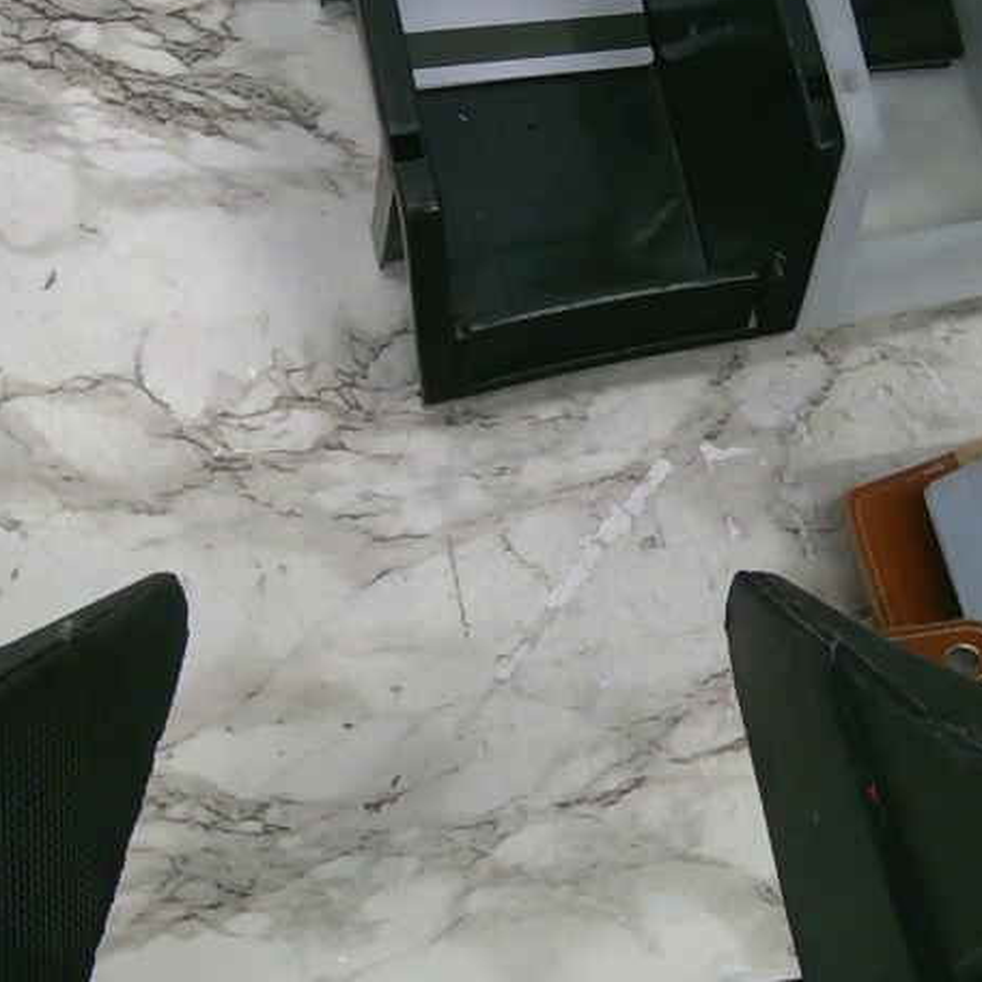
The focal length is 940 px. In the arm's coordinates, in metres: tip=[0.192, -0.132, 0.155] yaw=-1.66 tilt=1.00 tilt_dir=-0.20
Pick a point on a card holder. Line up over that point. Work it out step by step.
Card holder: at (899, 541)
Spot straight below the gripper: (391, 589)
Gap right in the picture ~ 0.154 m
Gap up in the picture ~ 0.015 m
Picture right, in the arm's axes = (cos(yaw), sin(yaw)) = (cos(-1.66), sin(-1.66)) = (-0.089, -0.996)
Picture up, in the arm's axes = (-sin(yaw), cos(yaw)) = (0.996, -0.089)
Move = gap right * picture right + gap up * picture up = 0.154 * (-0.089, -0.996) + 0.015 * (0.996, -0.089) = (0.001, -0.155) m
New position = tip + move = (0.192, -0.132) + (0.001, -0.155) = (0.193, -0.287) m
Distance to move = sqrt(0.001**2 + (-0.155)**2) = 0.155 m
Lined up already (within 0.02 m)? 0.155 >= 0.02, so no
